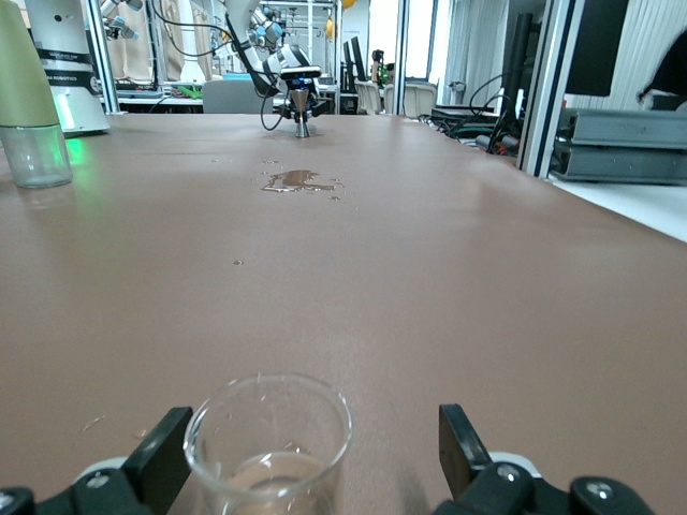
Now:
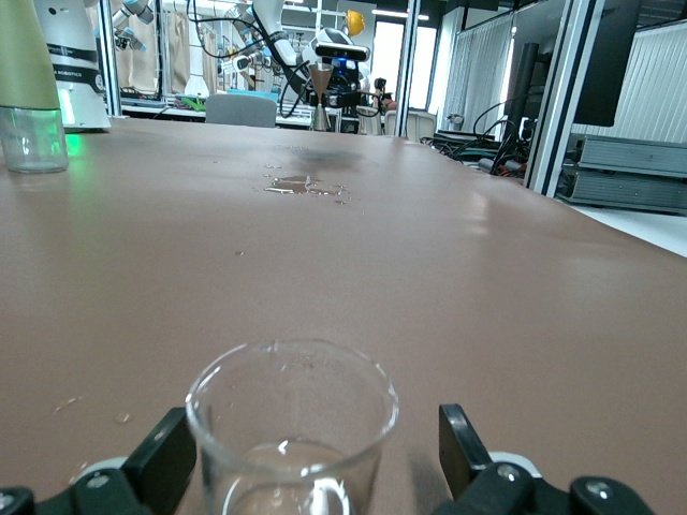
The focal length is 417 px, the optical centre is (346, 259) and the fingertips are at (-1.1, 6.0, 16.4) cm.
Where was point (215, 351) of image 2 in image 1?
[216, 366]
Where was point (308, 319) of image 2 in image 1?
[301, 327]
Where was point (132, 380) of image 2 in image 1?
[146, 397]
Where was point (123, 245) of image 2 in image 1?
[131, 261]
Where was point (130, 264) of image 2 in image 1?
[138, 281]
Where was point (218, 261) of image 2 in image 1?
[218, 272]
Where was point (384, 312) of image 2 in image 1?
[375, 316]
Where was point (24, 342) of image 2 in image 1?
[50, 368]
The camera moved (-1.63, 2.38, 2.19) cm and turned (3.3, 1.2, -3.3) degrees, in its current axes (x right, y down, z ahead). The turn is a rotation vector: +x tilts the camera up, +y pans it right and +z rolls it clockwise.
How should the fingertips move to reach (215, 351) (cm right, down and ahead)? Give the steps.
In image 1: (216, 366)
Lens distortion: small
Without the rotation = (216, 366) rotated by (-3.3, -1.2, 3.3) degrees = (197, 385)
Parallax in y = 385 - 351 = 34 px
Pixels from centre = 385 - 259 = 126 px
Depth = (focal length · move down - pixels from centre · move ahead) / parallax = (417 · 2.38 - 126 · 2.19) / 34 = (992.46 - 275.94) / 34 = 716.52 / 34 = 21.1 cm
Right of the camera = (x - centre x) · depth / focal length = (215 - 346) · 21.1 / 417 = -6.6 cm
Down from the camera = (y - centre y) · depth / focal length = (351 - 259) · 21.1 / 417 = 4.7 cm
From the fingertips = (right, down, depth) - fingertips = (-6.6, 4.7, 21.1) - (-1.1, 6.0, 16.4) = (-5.5, -1.3, 4.7) cm
Between the fingers? no
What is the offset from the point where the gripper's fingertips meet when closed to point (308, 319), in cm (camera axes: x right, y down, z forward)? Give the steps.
In image 1: (301, 327)
Lens distortion: small
Without the rotation = (301, 327) rotated by (-3.3, -1.2, 3.3) degrees = (287, 349)
Parallax in y = 349 - 319 = 30 px
Pixels from centre = 349 - 259 = 90 px
Depth = (focal length · move down - pixels from centre · move ahead) / parallax = (417 · 2.38 - 90 · 2.19) / 30 = (992.46 - 197.1) / 30 = 795.36 / 30 = 26.5 cm
Right of the camera = (x - centre x) · depth / focal length = (308 - 346) · 26.5 / 417 = -2.4 cm
Down from the camera = (y - centre y) · depth / focal length = (319 - 259) · 26.5 / 417 = 3.8 cm
From the fingertips = (right, down, depth) - fingertips = (-2.4, 3.8, 26.5) - (-1.1, 6.0, 16.4) = (-1.3, -2.2, 10.1) cm
Between the fingers? no
